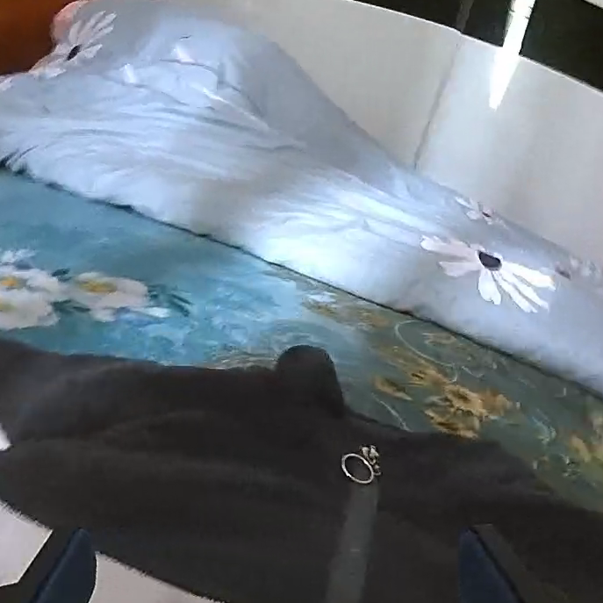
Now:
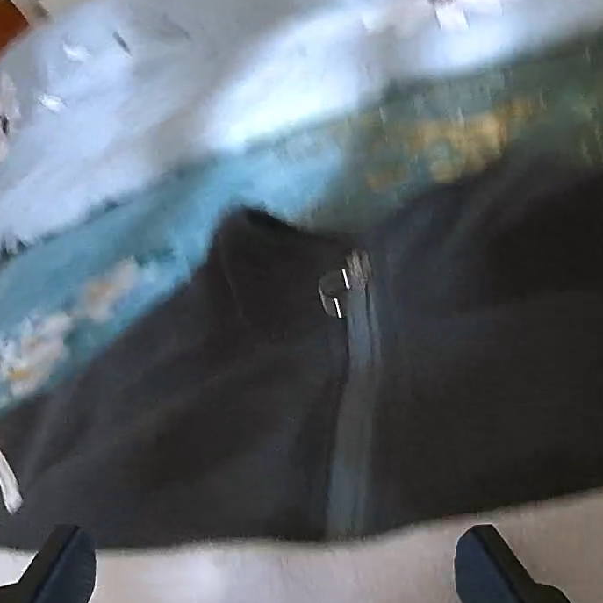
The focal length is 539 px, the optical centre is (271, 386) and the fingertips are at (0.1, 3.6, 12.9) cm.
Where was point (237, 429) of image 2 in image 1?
[254, 519]
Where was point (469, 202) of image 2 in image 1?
[460, 464]
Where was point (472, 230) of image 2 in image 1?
[457, 485]
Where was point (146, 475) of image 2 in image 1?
[156, 509]
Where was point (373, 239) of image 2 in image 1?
[388, 445]
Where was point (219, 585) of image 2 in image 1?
out of view
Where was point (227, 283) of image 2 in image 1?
[286, 403]
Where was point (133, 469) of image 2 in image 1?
[144, 497]
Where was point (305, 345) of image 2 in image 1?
[320, 489]
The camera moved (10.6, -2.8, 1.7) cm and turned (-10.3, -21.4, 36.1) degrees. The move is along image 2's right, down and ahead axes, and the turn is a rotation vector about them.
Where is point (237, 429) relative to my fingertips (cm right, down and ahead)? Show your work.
Same point in image 1: (254, 519)
Lens distortion: small
Without the rotation = (254, 519) rotated by (10.3, 21.4, -36.1) degrees = (506, 350)
Disparity in x = 506 - 237 = 269 px
Pixels from centre = 506 - 271 = 235 px
Depth = (focal length · move right - pixels from centre · move ahead) / disparity = (539 · 10.6 - 235 · 1.7) / 269 = (5713.4 - 399.5) / 269 = 5313.9 / 269 = 19.8 cm
Right of the camera = (x - centre x) · depth / focal length = (237 - 271) · 19.8 / 539 = -1.2 cm
Down from the camera = (y - centre y) · depth / focal length = (429 - 386) · 19.8 / 539 = 1.6 cm
Offset = (right, down, depth) - fingertips = (-1.2, 1.6, 19.8) - (0.1, 3.6, 12.9) = (-1.3, -2.0, 6.9) cm
Between the fingers? no
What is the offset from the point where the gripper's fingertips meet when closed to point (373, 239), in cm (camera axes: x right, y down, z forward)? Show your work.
Same point in image 1: (388, 445)
Lens distortion: small
Without the rotation = (388, 445) rotated by (10.3, 21.4, -36.1) degrees = (601, 190)
Disparity in x = 601 - 373 = 228 px
Pixels from centre = 601 - 271 = 330 px
Depth = (focal length · move right - pixels from centre · move ahead) / disparity = (539 · 10.6 - 330 · 1.7) / 228 = (5713.4 - 561) / 228 = 5152.4 / 228 = 22.6 cm
Right of the camera ≈ 4.4 cm
Down from the camera ≈ -6.4 cm
Offset = (right, down, depth) - fingertips = (4.4, -6.4, 22.6) - (0.1, 3.6, 12.9) = (4.3, -10.0, 9.7) cm
Between the fingers? no
